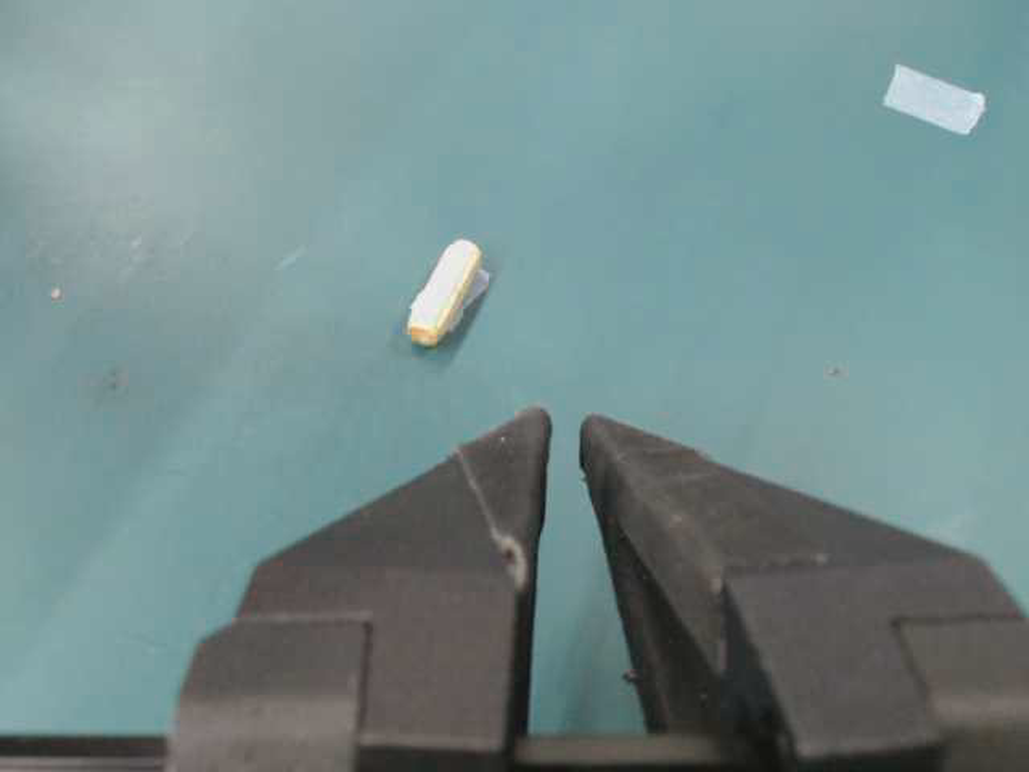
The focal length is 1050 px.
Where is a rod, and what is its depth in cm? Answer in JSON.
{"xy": [446, 290], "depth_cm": 24.6}
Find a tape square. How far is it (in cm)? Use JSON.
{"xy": [933, 97], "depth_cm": 32.7}
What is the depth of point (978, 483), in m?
0.251
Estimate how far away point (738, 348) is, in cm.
26.1
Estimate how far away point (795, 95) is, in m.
0.315
